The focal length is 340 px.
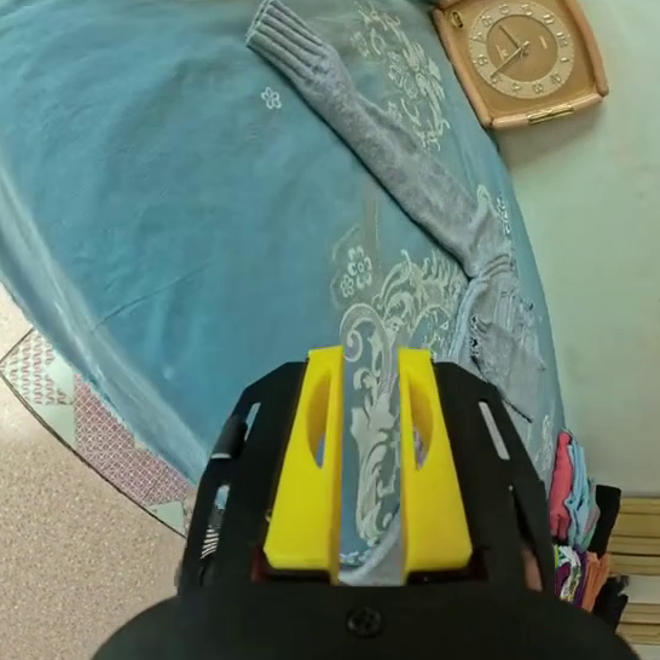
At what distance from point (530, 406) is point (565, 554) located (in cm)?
97.5

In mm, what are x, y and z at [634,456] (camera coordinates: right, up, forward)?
(2265, -896, 1761)

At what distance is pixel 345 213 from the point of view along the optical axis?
0.47 m

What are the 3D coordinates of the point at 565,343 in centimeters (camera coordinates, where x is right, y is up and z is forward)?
(132.2, -5.2, 162.6)

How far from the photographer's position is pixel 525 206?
133.2 centimetres

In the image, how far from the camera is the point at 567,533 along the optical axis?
4.635ft

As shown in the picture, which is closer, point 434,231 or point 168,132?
point 168,132

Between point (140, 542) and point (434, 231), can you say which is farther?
point (140, 542)

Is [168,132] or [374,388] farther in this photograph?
[374,388]

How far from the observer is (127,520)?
2.806 ft

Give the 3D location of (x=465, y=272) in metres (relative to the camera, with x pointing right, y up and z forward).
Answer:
(0.321, 0.142, 0.765)

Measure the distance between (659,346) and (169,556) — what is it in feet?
8.00

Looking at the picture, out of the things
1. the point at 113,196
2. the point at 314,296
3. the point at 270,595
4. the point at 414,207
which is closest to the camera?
the point at 270,595

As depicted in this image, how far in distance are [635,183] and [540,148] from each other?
435 millimetres

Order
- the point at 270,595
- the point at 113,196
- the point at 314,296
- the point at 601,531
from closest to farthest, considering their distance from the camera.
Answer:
the point at 270,595, the point at 113,196, the point at 314,296, the point at 601,531

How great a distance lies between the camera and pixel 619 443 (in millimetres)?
1778

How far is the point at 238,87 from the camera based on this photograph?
0.35 meters

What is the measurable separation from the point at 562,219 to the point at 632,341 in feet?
2.64

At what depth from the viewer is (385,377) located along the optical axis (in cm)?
49.3

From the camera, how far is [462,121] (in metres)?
0.94

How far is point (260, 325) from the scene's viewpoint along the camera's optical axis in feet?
1.14

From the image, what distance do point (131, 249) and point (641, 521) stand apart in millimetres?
3435

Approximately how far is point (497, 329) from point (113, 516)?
126.6 centimetres
